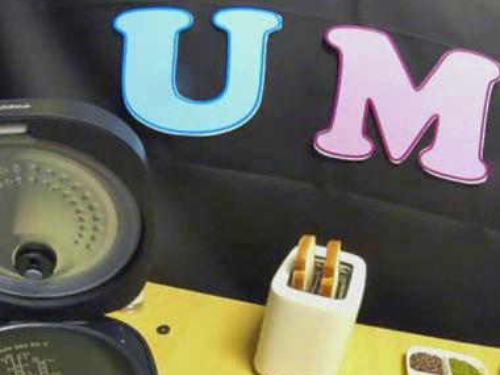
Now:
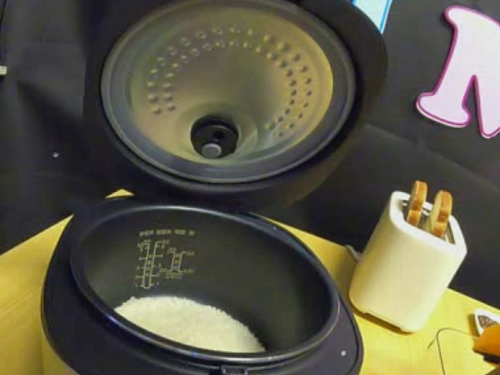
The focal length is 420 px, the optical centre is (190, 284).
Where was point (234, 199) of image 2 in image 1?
[80, 307]
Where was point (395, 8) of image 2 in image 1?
[272, 46]
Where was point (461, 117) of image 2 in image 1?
[364, 148]
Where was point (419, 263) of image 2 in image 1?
[307, 325]
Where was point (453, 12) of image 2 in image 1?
[334, 34]
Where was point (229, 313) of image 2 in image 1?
out of view
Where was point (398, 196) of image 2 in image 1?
[291, 255]
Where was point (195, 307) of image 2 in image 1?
out of view
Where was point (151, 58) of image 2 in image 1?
out of view
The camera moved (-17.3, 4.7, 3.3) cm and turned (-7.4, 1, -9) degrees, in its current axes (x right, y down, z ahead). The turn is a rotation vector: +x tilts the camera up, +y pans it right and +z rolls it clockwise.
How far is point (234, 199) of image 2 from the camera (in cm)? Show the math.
Same point in image 1: (80, 307)
Lens distortion: too large to triangulate
Estimated depth ≈ 39.7 cm
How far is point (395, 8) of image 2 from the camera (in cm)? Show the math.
Same point in image 1: (272, 46)
Lens distortion: too large to triangulate
Estimated depth ≈ 58.0 cm
